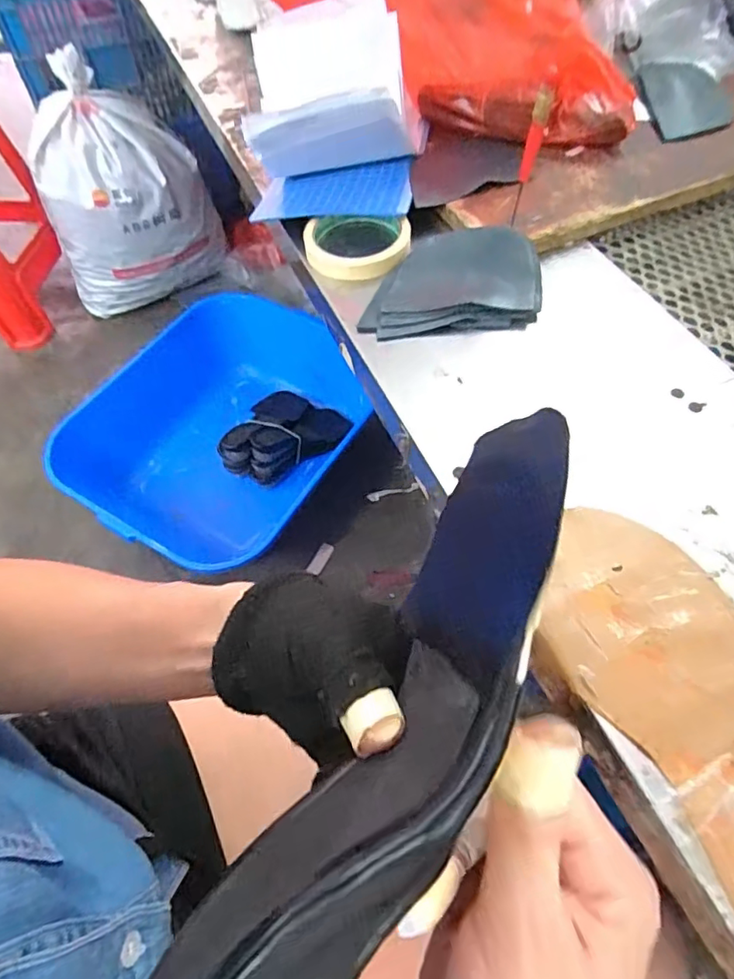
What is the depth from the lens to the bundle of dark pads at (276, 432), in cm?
120.6
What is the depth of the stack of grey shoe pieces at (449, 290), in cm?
45.4
